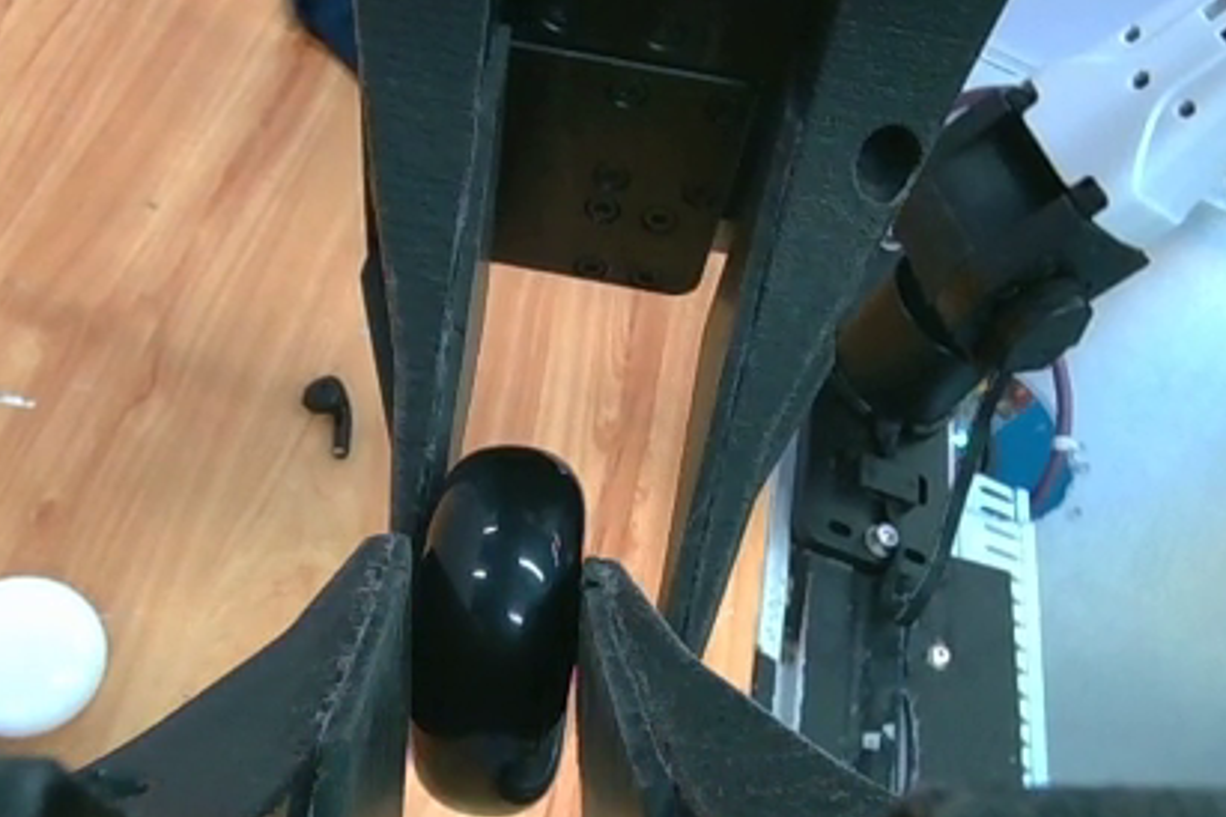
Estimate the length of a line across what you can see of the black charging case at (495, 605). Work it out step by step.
Actual size ≈ 4.5 cm
Edge pixels: (488, 813), (502, 449)
Apparent size = √((502 - 488)² + (813 - 449)²) = 364 px
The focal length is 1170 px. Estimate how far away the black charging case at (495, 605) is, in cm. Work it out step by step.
Distance = focal length · actual size / apparent size = 1170 · 4.5 / 364 = 14.5 cm
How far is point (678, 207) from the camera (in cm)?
19.3
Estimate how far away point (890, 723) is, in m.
0.447
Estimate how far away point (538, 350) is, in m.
0.494
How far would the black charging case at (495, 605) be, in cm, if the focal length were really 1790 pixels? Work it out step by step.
Distance = focal length · actual size / apparent size = 1790 · 4.5 / 364 = 22.1 cm
